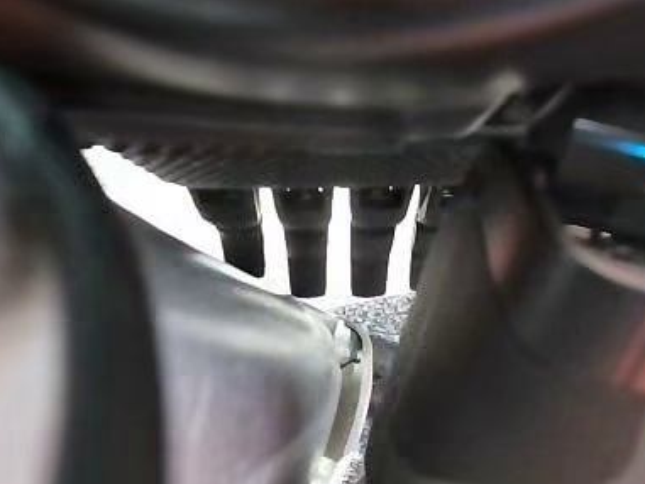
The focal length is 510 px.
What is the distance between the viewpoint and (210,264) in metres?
0.085

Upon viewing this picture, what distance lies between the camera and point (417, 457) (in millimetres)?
66

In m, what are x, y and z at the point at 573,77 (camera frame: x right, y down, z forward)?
(0.026, -0.017, 0.056)

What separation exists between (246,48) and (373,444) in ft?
0.189

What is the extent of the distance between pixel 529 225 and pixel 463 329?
1.4 centimetres

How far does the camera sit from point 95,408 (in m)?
0.051

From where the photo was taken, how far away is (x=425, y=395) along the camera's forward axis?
6.5 cm

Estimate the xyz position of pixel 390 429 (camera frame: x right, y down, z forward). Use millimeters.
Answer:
(10, 27, 72)

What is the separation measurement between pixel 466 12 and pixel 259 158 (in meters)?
0.036

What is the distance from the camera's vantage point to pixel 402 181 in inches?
3.33

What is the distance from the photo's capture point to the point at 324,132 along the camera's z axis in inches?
2.60

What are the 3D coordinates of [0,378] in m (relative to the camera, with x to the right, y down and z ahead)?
(-0.029, 0.012, 0.047)

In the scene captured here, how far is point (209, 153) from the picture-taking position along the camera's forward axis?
0.076 meters

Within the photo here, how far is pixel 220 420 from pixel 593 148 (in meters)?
0.056

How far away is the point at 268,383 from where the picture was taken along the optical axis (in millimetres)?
78

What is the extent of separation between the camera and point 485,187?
0.064 meters

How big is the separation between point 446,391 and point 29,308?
4.6cm
